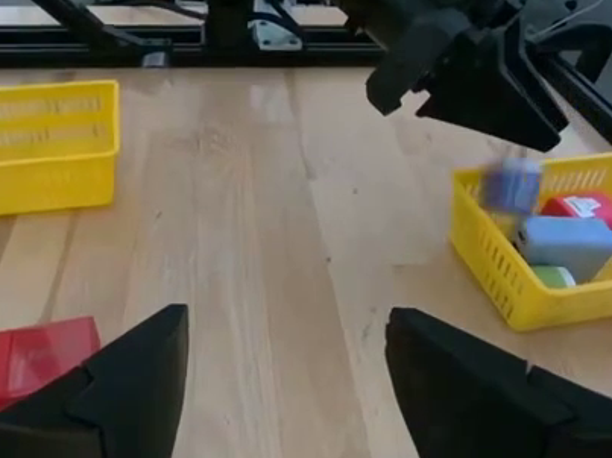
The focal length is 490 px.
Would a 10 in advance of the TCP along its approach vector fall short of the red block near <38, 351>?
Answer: No
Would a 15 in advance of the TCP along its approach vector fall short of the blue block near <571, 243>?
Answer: No
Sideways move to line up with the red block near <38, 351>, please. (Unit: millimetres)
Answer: left by 120
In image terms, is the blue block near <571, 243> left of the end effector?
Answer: No
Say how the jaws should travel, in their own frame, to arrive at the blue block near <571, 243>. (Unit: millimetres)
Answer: right by 200, then down by 55, then forward by 193
